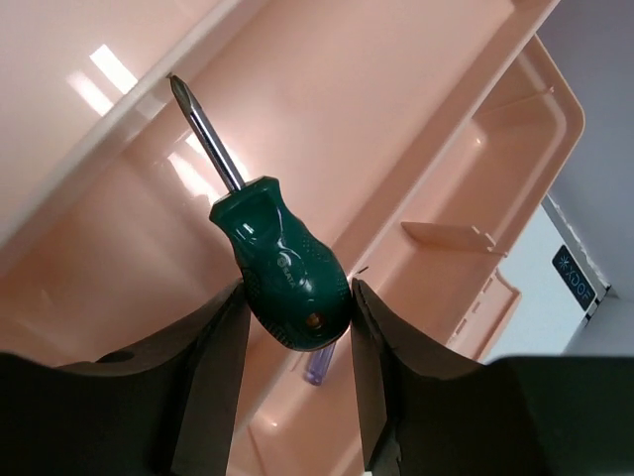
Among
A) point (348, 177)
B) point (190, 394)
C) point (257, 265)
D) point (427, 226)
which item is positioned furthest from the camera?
point (427, 226)

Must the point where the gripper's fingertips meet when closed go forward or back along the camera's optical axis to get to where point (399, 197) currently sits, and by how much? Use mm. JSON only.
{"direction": "forward", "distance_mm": 76}

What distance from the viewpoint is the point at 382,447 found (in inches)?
3.31

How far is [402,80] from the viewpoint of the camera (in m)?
0.25

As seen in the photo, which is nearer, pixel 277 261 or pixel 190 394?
pixel 190 394

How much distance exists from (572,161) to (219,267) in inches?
17.31

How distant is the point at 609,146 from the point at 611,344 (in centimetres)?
31.3

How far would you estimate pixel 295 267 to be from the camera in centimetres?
12.7

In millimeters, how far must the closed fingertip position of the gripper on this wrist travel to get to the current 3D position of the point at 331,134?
122

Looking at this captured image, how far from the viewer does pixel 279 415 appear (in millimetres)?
373

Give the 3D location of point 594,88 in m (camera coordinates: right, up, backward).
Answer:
(0.268, 0.150, -0.370)

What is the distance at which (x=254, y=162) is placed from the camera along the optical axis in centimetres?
21.9

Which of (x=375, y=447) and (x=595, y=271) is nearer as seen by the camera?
(x=375, y=447)

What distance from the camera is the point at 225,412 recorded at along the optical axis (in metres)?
0.11

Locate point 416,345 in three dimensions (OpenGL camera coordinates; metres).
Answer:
(0.022, -0.022, -0.085)

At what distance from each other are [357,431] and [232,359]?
23.5 centimetres

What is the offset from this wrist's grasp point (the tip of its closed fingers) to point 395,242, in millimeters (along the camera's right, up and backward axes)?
(89, 18, -259)

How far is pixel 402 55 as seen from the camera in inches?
9.95

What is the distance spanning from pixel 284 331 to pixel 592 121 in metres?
0.43

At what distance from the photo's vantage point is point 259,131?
0.720 feet

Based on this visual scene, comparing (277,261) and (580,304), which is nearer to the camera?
(277,261)

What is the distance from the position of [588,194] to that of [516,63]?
222 millimetres

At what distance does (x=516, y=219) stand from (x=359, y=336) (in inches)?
10.98

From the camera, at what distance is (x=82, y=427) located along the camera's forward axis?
1.93 inches

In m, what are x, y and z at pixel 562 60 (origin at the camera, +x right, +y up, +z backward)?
(0.237, 0.177, -0.371)

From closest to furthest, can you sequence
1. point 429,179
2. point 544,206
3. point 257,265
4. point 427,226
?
1. point 257,265
2. point 427,226
3. point 429,179
4. point 544,206

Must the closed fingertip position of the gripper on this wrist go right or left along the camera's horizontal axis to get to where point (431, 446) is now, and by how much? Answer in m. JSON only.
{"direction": "right", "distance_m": 0.024}
